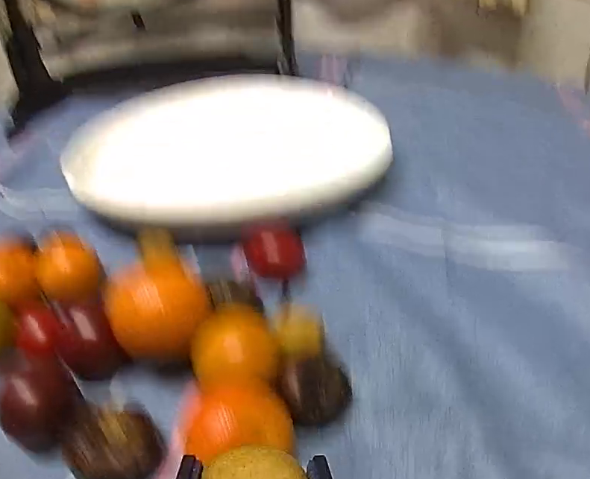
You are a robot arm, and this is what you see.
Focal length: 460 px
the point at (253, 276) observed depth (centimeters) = 26.5
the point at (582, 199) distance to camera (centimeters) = 35.3
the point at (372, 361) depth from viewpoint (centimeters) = 21.0
